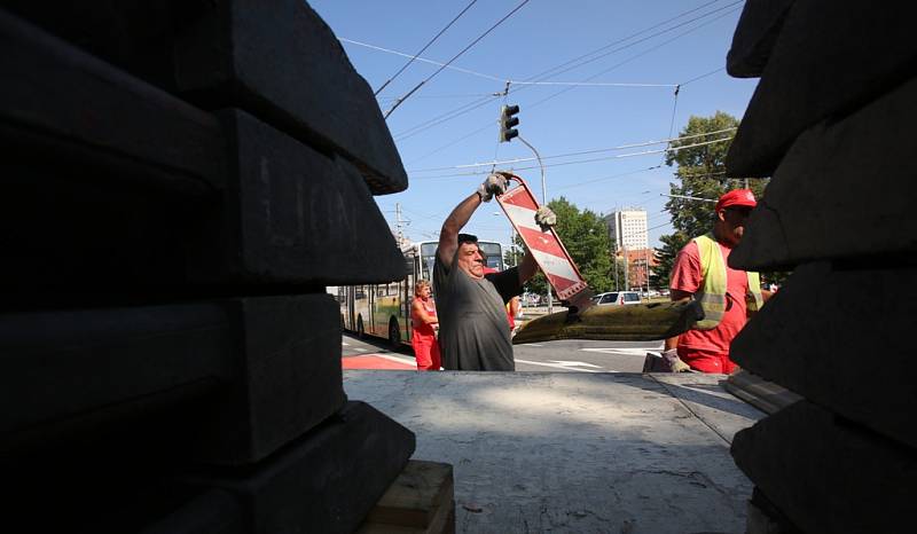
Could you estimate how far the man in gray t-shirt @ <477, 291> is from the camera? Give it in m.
About 3.835 m from the camera.
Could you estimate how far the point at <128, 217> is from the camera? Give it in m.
About 1.956 m from the camera.
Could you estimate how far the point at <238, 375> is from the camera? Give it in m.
About 1.960 m from the camera.
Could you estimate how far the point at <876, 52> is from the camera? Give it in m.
About 1.932 m from the camera.
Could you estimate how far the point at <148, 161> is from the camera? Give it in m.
About 1.884 m from the camera.
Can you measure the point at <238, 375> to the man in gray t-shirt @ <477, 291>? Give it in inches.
My estimate is 81.9 in.
